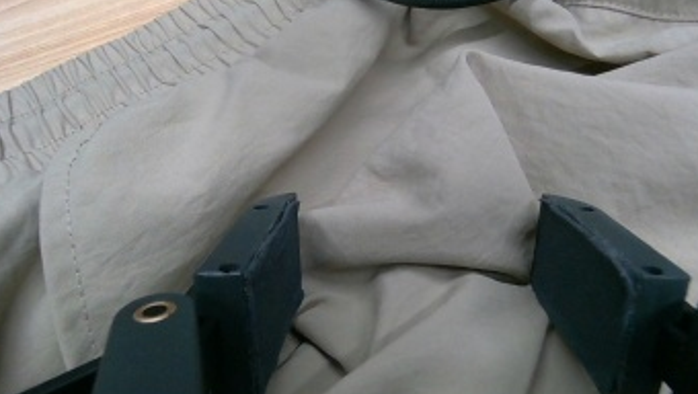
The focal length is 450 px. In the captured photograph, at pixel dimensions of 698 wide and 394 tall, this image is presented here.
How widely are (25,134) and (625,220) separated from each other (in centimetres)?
17.8

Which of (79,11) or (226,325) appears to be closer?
(226,325)

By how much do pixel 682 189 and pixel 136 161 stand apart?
0.142m

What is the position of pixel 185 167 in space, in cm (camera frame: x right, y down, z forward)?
(-4.3, -0.8, 12.0)

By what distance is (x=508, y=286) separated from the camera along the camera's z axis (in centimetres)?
10.1

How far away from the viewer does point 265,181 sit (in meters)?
0.126

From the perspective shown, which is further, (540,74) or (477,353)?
(540,74)

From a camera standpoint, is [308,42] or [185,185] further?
[308,42]

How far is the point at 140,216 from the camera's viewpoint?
108mm

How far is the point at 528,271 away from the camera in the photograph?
0.335 feet

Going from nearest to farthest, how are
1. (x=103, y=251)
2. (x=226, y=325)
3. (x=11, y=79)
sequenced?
1. (x=226, y=325)
2. (x=103, y=251)
3. (x=11, y=79)

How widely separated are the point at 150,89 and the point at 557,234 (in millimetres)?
135

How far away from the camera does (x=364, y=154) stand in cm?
13.5

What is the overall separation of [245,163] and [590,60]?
0.388 feet

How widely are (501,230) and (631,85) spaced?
0.063 meters

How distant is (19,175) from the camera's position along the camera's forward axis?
138 millimetres

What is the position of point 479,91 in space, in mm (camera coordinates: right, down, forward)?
(40, -32, 133)

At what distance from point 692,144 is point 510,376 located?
77 millimetres

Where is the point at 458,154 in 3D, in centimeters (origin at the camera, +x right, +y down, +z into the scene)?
(2.9, -1.1, 11.7)

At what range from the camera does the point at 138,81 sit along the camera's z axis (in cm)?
15.6

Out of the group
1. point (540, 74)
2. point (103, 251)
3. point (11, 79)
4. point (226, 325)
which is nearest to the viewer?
point (226, 325)

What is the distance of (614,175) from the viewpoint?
0.112m

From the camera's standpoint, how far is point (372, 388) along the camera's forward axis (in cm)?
9.0
